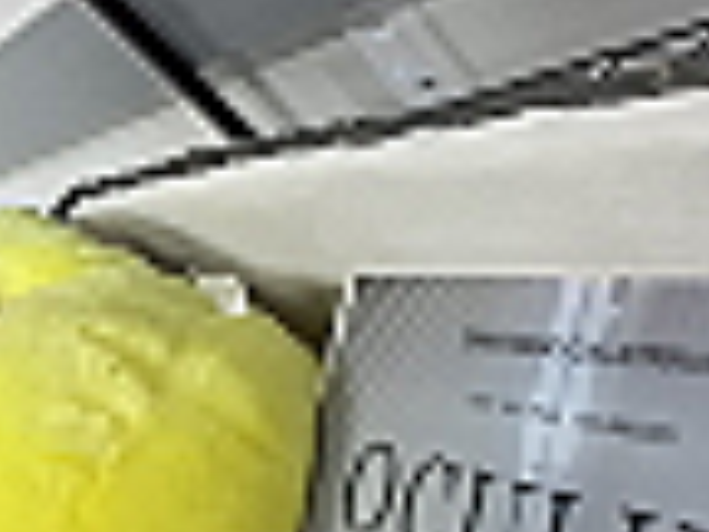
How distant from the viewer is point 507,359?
9.85 inches

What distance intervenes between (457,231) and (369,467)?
3.04 inches

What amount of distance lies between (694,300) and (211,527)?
0.145 m

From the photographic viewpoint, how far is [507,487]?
0.233 metres

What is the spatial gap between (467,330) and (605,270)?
4.3cm

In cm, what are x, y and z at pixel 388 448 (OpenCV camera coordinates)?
(1.0, 5.6, 26.7)

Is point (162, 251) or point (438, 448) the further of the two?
point (162, 251)

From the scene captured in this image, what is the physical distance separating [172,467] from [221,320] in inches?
2.24

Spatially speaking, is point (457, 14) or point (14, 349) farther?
point (457, 14)

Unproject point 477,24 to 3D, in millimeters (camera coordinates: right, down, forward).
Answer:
(60, -122, 463)

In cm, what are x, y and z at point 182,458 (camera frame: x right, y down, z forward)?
(-5.2, 5.9, 25.5)

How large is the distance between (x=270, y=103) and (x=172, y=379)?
36.6 centimetres

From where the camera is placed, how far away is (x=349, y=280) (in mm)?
308

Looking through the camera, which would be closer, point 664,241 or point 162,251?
point 664,241

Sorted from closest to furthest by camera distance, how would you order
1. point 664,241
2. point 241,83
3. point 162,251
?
point 664,241
point 162,251
point 241,83

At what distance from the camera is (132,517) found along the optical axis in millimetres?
246

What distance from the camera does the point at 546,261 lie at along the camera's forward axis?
252mm

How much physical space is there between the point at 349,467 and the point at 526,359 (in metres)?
0.068

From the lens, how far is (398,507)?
0.255 meters

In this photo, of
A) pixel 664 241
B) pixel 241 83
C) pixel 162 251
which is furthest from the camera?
pixel 241 83

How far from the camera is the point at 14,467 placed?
24.2 cm

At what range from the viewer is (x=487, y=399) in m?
0.250

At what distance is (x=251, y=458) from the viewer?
26.6 cm
